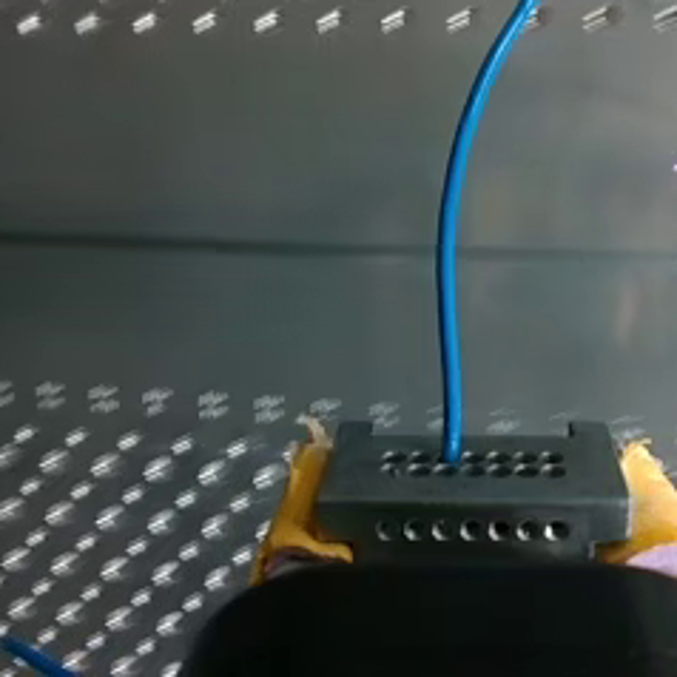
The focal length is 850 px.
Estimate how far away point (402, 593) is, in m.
0.080
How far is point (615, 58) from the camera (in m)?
0.249
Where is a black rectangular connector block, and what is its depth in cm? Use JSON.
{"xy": [527, 502], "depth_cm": 10.9}
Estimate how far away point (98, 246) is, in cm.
28.7
